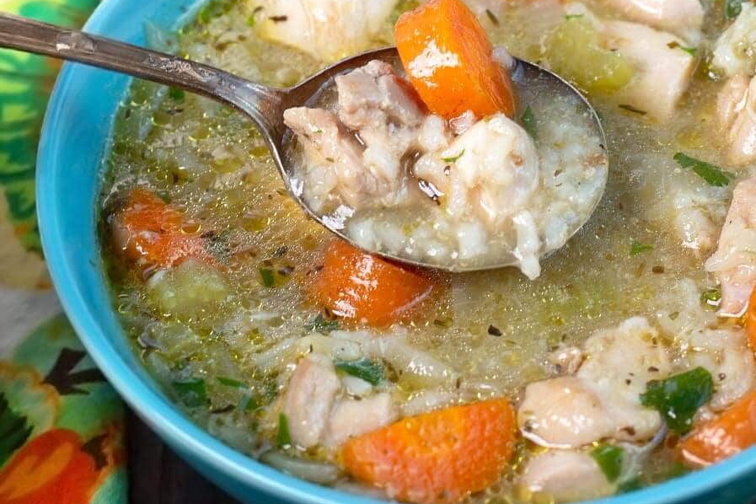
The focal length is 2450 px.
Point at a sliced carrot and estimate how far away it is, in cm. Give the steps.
Location: (436, 453)
Edge pixels: (347, 471), (514, 436)
Size in the image = √((514 - 347)² + (471 - 436)²) = 171 px
True size ≈ 2.8 cm
Depth = focal length × true size / size in the image = 2450 × 2.8 / 171 = 40.1 cm
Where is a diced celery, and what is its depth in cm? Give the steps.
Location: (585, 57)
Edge pixels: (551, 30), (624, 86)
Size in the image = √((624 - 551)² + (86 - 30)²) = 92 px
True size ≈ 1.7 cm
Depth = focal length × true size / size in the image = 2450 × 1.7 / 92 = 45.3 cm
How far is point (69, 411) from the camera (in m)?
0.454
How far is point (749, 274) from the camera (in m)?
0.426
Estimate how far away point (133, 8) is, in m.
0.465
